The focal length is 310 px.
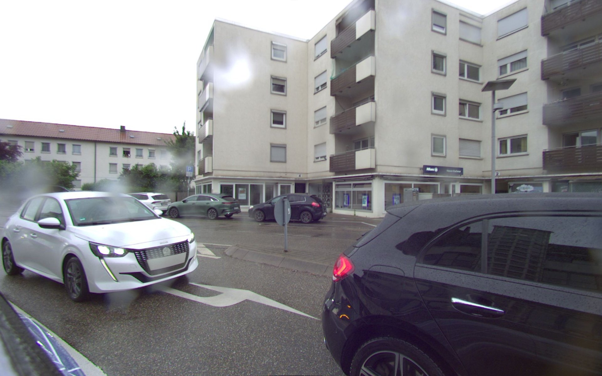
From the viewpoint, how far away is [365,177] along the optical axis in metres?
19.5

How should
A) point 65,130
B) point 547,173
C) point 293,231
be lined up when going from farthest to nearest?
point 65,130
point 547,173
point 293,231

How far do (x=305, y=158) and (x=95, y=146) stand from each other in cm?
4006

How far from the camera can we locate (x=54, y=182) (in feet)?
105

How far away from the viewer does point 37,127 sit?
4872 centimetres

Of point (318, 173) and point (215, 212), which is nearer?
point (215, 212)

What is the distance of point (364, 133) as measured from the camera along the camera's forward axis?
22.4 meters

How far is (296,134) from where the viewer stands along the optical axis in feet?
87.4

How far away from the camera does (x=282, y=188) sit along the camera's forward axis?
1119 inches

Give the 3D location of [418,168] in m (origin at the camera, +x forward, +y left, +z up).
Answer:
(20.32, -7.92, 1.19)

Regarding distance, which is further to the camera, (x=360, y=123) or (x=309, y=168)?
(x=309, y=168)

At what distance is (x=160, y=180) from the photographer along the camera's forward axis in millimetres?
36581

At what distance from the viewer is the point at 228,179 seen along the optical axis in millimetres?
23883

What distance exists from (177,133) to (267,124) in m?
17.2

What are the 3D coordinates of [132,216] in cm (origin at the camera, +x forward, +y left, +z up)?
(492, 257, -45)

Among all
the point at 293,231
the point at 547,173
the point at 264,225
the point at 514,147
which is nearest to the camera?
the point at 293,231

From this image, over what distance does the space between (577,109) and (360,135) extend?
1243cm

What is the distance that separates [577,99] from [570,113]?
781 mm

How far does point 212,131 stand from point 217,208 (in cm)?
854

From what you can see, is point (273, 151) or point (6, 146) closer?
point (273, 151)

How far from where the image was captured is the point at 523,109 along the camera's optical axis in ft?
83.6

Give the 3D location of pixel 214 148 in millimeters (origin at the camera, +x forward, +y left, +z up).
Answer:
(23583, 6163, 2844)

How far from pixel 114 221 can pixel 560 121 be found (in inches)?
941
